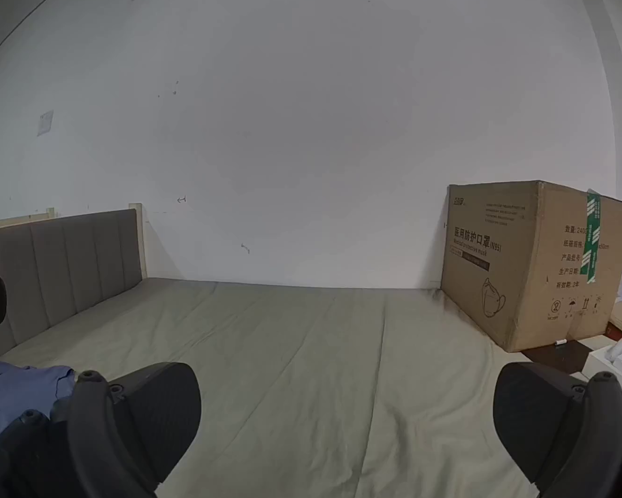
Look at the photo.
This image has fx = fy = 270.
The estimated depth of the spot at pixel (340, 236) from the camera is 116.6 centimeters.
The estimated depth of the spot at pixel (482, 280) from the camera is 77.9 centimeters.
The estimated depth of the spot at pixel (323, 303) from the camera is 100.7 centimeters.
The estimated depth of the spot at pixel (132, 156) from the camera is 116.6 centimeters.
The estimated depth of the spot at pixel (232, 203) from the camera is 117.5 centimeters.
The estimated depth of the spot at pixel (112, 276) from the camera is 98.4 centimeters.
